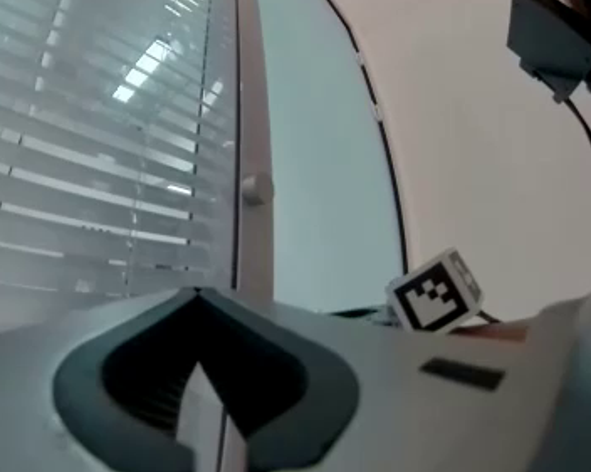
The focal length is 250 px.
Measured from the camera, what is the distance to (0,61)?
0.197ft

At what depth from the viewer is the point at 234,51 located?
233 mm

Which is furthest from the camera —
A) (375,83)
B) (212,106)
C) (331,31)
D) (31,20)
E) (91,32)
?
(375,83)

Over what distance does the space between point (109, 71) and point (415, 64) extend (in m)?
1.679

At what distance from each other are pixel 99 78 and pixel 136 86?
33 mm

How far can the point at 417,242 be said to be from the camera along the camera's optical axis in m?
1.269

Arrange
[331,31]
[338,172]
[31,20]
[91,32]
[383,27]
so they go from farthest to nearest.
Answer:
[383,27] > [331,31] > [338,172] > [91,32] > [31,20]

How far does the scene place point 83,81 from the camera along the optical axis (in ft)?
0.375

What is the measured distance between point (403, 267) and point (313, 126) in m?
0.683

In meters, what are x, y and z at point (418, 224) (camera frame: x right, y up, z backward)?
(0.593, 0.037, -1.272)

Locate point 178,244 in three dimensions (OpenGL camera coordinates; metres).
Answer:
(-0.083, -0.009, -0.174)

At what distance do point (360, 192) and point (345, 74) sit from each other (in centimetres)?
49.3

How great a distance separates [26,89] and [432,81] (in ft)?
5.499

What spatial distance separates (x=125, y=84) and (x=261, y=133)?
14.5 centimetres

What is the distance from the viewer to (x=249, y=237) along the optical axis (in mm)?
217

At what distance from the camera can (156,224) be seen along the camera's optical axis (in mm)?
164

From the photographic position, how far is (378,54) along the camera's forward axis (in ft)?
4.629

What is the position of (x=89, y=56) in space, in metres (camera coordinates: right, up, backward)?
(-0.150, 0.134, -0.115)

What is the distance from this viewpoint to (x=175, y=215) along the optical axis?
0.176m

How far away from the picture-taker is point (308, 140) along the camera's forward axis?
568 millimetres

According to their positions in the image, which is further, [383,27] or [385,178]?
[383,27]

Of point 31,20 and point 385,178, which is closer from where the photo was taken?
point 31,20

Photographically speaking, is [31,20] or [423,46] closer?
[31,20]
